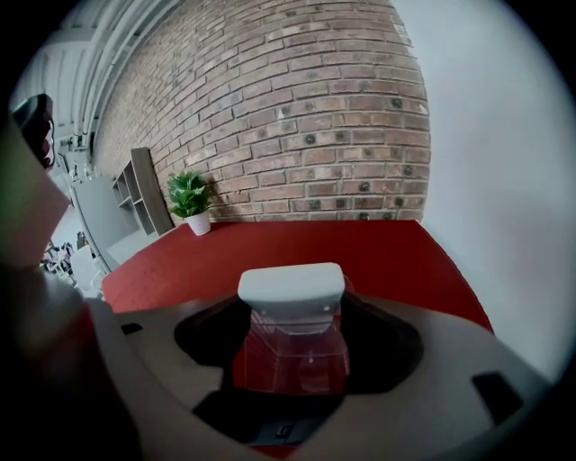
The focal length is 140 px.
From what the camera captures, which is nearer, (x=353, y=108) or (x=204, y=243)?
(x=353, y=108)

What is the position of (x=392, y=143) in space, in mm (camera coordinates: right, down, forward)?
(340, -283, 353)

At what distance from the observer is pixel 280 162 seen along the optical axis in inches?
18.95

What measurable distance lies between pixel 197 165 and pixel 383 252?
84.1cm

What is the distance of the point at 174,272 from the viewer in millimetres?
324

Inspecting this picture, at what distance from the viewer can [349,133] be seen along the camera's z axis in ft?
1.245

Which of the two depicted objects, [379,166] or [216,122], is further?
[216,122]

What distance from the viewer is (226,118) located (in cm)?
43.2

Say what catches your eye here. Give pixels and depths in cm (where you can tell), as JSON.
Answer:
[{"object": "pale grey rounded cap", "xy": [290, 284]}, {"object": "clear plastic case", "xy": [292, 347]}, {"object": "brick wall", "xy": [297, 108], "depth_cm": 37.5}]

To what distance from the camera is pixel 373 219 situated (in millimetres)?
496

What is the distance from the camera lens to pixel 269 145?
1.506ft

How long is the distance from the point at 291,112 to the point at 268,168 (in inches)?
8.73

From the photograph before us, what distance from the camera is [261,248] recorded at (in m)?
0.395

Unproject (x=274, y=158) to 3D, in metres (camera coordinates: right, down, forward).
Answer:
(-0.067, -0.259, 0.480)

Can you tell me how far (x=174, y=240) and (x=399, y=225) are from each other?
0.957 metres

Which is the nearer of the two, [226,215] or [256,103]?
[256,103]

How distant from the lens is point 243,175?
54.0 centimetres

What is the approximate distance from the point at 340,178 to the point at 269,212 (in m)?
0.325
